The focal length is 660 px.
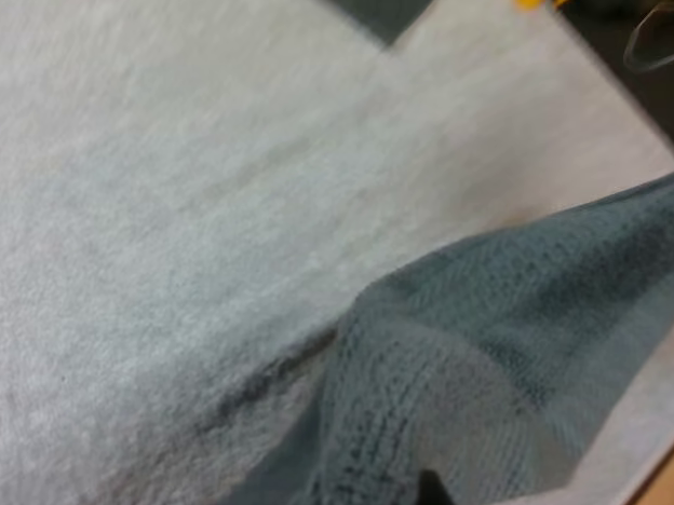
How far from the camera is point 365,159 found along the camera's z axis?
47.3 centimetres

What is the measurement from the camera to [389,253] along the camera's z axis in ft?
1.460

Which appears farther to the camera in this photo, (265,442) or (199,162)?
(199,162)

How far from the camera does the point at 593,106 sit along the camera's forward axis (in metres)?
0.562

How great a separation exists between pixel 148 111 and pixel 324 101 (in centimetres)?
12.4

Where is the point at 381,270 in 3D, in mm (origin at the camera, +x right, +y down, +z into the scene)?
(30, 12, 438)

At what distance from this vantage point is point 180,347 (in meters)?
0.380

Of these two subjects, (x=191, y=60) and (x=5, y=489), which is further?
(x=191, y=60)

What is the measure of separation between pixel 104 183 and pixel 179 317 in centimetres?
9.7

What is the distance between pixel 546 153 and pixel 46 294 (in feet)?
1.230

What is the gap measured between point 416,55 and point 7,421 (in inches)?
15.11

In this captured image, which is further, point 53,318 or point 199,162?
point 199,162

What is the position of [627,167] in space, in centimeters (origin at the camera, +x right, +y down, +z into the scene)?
(24.0, -7.0, 54.5)

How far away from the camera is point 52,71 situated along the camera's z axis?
0.429m

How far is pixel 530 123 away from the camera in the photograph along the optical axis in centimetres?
53.2

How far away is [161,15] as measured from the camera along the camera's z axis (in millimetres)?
471

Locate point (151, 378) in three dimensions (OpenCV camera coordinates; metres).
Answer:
(-0.103, 0.070, 0.369)

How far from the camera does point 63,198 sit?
0.398 metres

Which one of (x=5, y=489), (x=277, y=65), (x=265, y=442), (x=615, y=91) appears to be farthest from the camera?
(x=615, y=91)

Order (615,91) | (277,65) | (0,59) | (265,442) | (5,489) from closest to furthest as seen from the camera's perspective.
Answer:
(5,489) → (265,442) → (0,59) → (277,65) → (615,91)

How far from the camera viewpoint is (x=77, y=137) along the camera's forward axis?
416 mm

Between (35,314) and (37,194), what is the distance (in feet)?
0.244

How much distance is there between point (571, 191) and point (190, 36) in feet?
1.012
